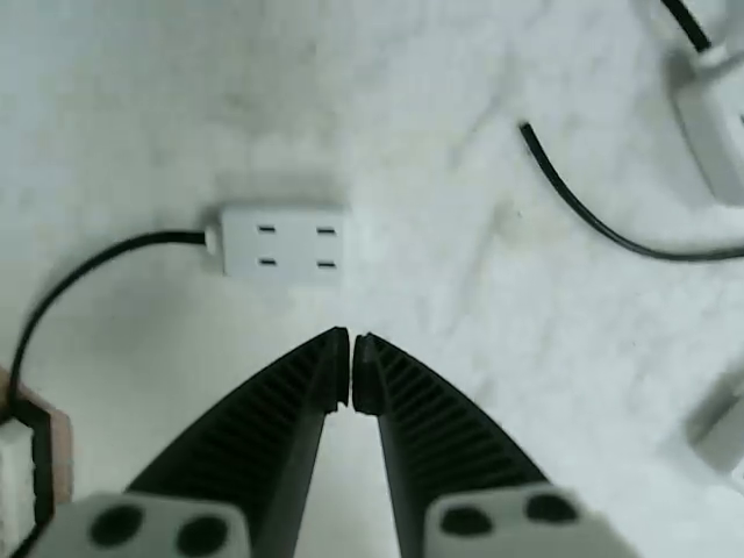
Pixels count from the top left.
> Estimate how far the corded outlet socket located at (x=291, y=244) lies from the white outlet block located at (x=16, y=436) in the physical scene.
Between the white outlet block located at (x=16, y=436) and the corded outlet socket located at (x=291, y=244), the distance is 0.143 m.
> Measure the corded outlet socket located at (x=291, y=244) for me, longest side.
The true length of the corded outlet socket located at (x=291, y=244), not its pixel size, is 0.045 m.
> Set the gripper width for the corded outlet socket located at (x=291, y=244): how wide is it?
The width of the corded outlet socket located at (x=291, y=244) is 0.028 m.
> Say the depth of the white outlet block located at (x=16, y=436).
The z-distance from the camera to the white outlet block located at (x=16, y=436) is 0.215 m.
